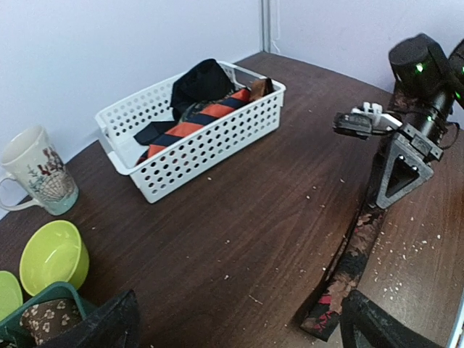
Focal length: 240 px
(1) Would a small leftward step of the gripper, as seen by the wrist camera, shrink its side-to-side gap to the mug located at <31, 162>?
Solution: yes
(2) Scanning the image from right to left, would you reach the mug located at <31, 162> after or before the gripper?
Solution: after
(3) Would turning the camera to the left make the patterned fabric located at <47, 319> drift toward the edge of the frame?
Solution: no
